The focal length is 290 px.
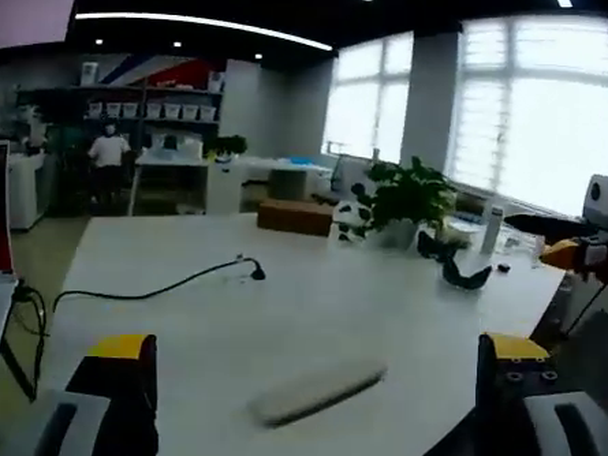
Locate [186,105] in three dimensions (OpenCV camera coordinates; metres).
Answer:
(-2.380, -2.357, 5.052)

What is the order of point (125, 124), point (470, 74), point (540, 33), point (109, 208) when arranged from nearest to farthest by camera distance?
point (540, 33) < point (470, 74) < point (109, 208) < point (125, 124)

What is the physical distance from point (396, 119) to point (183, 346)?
12.080 feet

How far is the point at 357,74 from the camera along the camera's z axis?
13.407ft

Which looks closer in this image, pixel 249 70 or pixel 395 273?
pixel 395 273

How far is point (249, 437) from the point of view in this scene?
0.32 metres

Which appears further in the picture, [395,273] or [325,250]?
[325,250]

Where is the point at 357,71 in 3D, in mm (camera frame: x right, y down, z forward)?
(814, -2485, 4084)

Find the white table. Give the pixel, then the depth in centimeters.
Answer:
(189, 326), 53.3 centimeters

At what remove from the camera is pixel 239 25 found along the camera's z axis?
349.0 cm

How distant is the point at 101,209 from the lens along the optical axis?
340.2cm

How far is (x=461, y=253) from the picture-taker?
1134 millimetres

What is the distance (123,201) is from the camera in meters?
3.86

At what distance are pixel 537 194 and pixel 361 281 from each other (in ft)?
7.03

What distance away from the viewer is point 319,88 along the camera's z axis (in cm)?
502.5

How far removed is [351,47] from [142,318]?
4973 mm

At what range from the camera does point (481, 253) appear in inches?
44.77

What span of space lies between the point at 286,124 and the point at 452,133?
4215 millimetres

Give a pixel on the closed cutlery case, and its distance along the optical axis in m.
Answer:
(314,392), 0.416 m
